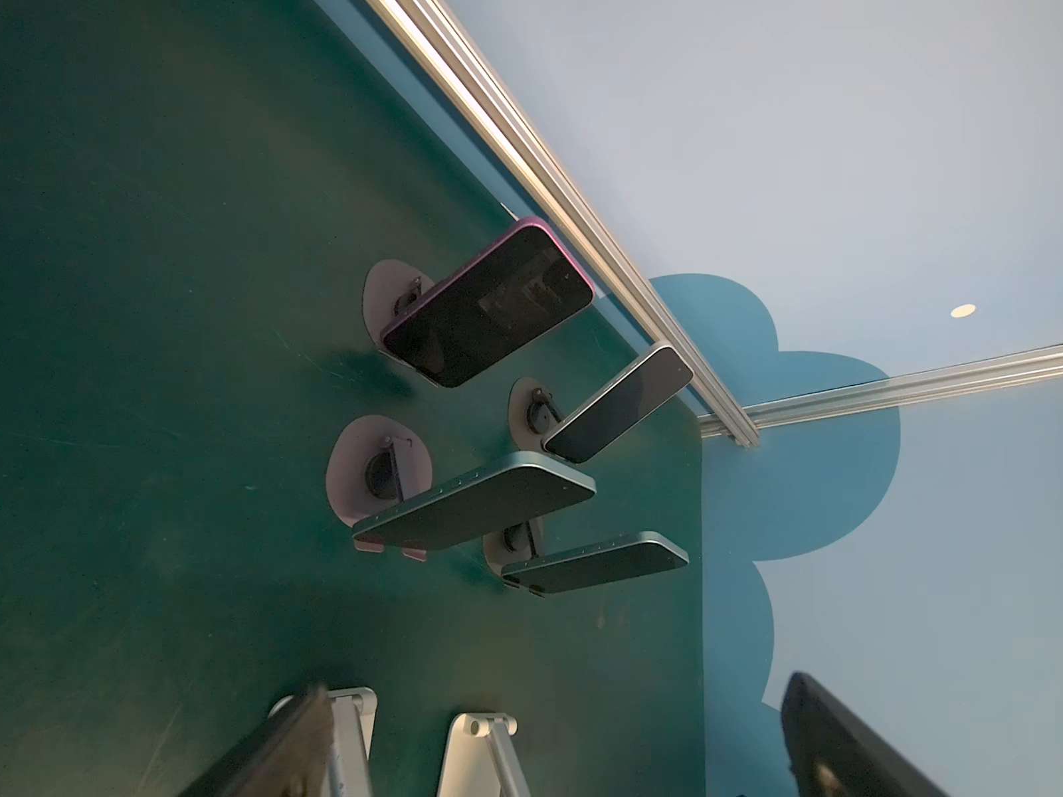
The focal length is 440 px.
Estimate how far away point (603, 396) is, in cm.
39.0
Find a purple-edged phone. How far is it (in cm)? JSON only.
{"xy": [519, 289], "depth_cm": 28.5}
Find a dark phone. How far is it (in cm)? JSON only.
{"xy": [648, 383], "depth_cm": 39.5}
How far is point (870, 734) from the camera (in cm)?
7.2
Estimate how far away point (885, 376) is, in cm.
72.0
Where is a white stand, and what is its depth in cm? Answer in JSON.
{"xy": [480, 765], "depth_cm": 34.6}
